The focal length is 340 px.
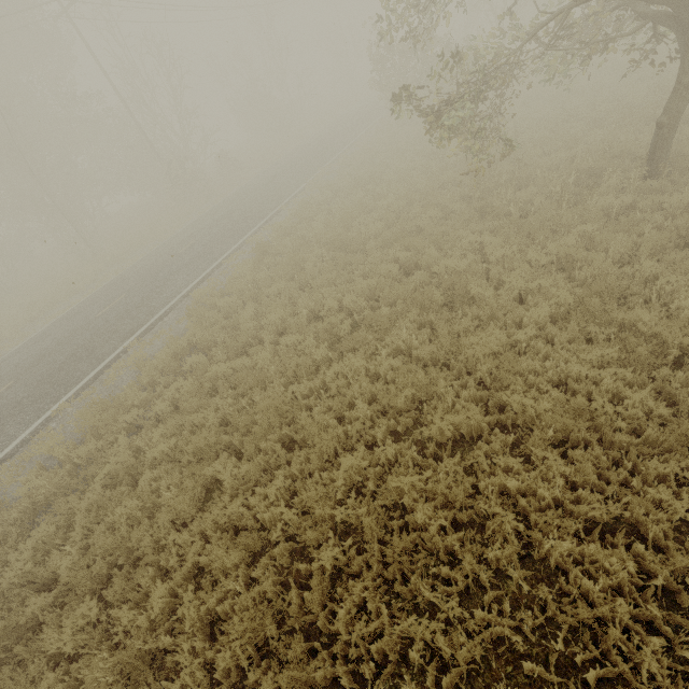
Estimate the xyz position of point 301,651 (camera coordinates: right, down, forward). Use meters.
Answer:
(-0.51, 3.70, 4.15)

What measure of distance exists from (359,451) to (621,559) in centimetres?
351

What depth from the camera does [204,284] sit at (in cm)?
1360

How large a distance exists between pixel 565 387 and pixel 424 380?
226cm

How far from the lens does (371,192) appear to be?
1529 cm

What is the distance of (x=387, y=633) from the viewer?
3977 mm

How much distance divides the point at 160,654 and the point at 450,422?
5170 millimetres

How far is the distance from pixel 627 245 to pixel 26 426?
1565 cm

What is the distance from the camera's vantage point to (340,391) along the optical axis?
6906mm

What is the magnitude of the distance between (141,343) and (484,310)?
10309 millimetres

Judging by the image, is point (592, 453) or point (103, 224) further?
point (103, 224)

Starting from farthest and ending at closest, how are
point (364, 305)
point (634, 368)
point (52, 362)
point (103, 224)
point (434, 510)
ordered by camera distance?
point (103, 224) > point (52, 362) > point (364, 305) > point (634, 368) > point (434, 510)

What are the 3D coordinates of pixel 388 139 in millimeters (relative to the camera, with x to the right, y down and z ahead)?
(2525, -11878, 19953)

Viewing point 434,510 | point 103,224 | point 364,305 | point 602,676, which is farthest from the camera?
point 103,224

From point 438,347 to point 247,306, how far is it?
5824 mm

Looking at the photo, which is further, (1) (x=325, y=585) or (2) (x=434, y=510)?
(2) (x=434, y=510)

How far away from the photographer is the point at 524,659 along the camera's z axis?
3.62 m

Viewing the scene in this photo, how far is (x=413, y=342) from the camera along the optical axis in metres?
7.28

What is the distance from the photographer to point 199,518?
228 inches

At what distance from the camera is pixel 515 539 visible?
4035 mm

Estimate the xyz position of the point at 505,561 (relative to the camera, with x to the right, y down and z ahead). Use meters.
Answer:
(1.87, 2.52, 4.00)

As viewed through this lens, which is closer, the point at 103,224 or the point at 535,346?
the point at 535,346

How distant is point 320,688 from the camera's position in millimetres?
3955
